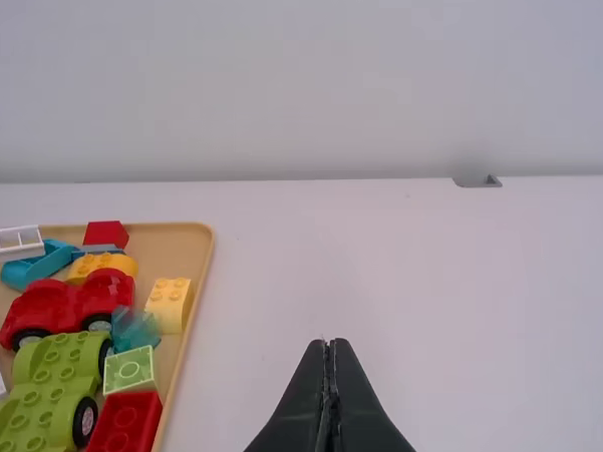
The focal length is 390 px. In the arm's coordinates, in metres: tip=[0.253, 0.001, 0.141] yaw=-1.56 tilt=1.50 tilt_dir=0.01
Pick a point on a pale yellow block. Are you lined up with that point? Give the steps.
Pale yellow block: at (170, 305)
Going straight down, the gripper lands: below the picture
Error right in the picture ≈ -0.131 m
Error up in the picture ≈ 0.185 m
Picture right, in the arm's axes = (cos(yaw), sin(yaw)) = (cos(-1.56), sin(-1.56)) = (0.011, -1.000)
Picture up, in the arm's axes = (-sin(yaw), cos(yaw)) = (1.000, 0.011)
Move = error right × picture right + error up × picture up = -0.131 × (0.011, -1.000) + 0.185 × (1.000, 0.011) = (0.184, 0.133) m
Target = tip + move = (0.253, 0.001) + (0.184, 0.133) = (0.437, 0.134) m
Length of the move = √(0.184² + 0.133²) = 0.227 m
Lined up (within 0.02 m)? 0.227 ≥ 0.02, so no
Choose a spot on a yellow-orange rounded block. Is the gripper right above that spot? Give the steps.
Yellow-orange rounded block: at (102, 265)
Going straight down, the gripper lands: below the picture
Error right in the picture ≈ -0.209 m
Error up in the picture ≈ 0.231 m
Picture right, in the arm's axes = (cos(yaw), sin(yaw)) = (cos(-1.56), sin(-1.56)) = (0.011, -1.000)
Picture up, in the arm's axes = (-sin(yaw), cos(yaw)) = (1.000, 0.011)
Move = error right × picture right + error up × picture up = -0.209 × (0.011, -1.000) + 0.231 × (1.000, 0.011) = (0.229, 0.212) m
Target = tip + move = (0.253, 0.001) + (0.229, 0.212) = (0.482, 0.213) m
Length of the move = √(0.229² + 0.212²) = 0.312 m
Lined up (within 0.02 m)? 0.312 ≥ 0.02, so no
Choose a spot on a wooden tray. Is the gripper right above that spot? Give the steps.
Wooden tray: at (167, 241)
Going straight down, the gripper lands: below the picture
Error right in the picture ≈ -0.176 m
Error up in the picture ≈ 0.302 m
Picture right, in the arm's axes = (cos(yaw), sin(yaw)) = (cos(-1.56), sin(-1.56)) = (0.011, -1.000)
Picture up, in the arm's axes = (-sin(yaw), cos(yaw)) = (1.000, 0.011)
Move = error right × picture right + error up × picture up = -0.176 × (0.011, -1.000) + 0.302 × (1.000, 0.011) = (0.300, 0.179) m
Target = tip + move = (0.253, 0.001) + (0.300, 0.179) = (0.553, 0.180) m
Length of the move = √(0.300² + 0.179²) = 0.349 m
Lined up (within 0.02 m)? 0.349 ≥ 0.02, so no
